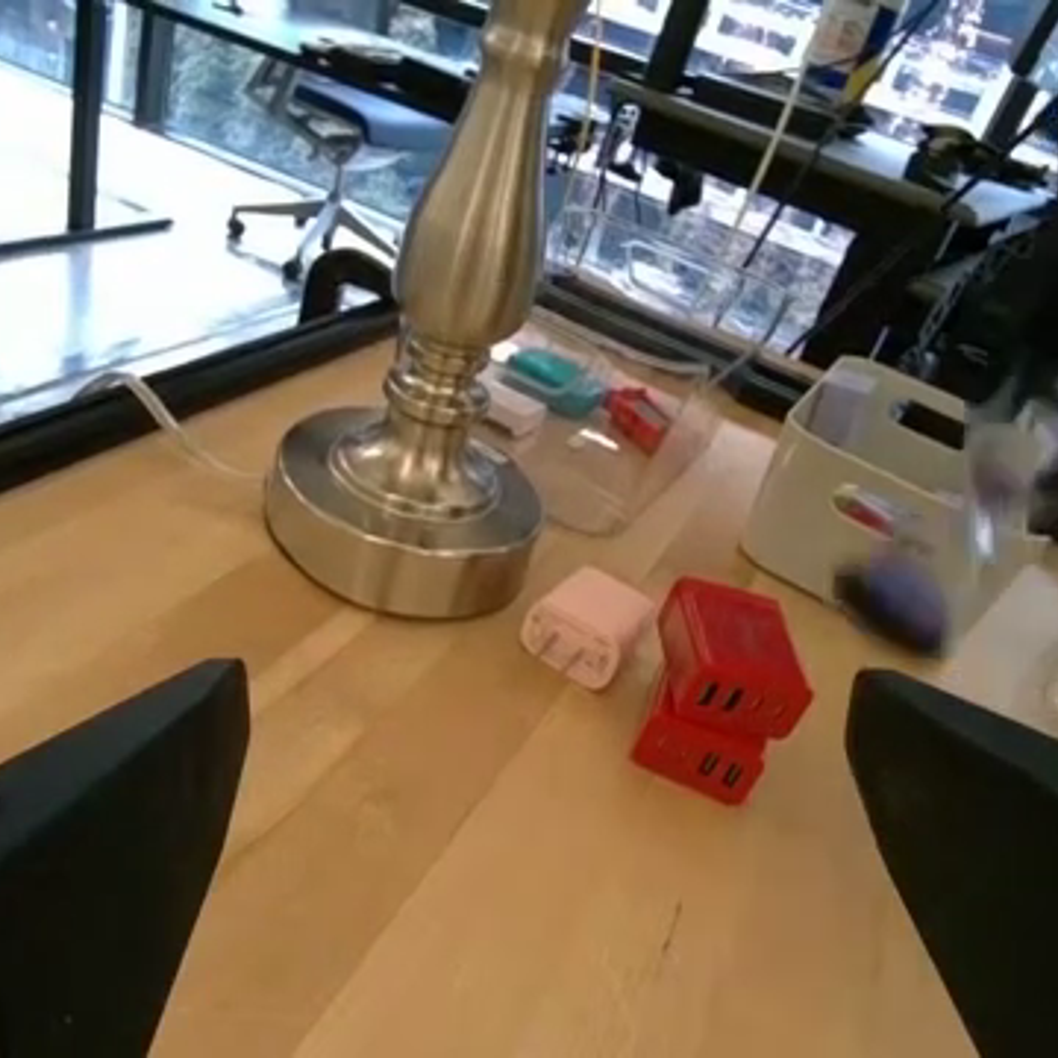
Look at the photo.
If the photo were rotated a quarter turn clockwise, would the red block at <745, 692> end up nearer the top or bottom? Bottom
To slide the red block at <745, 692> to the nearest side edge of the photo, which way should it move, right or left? Right
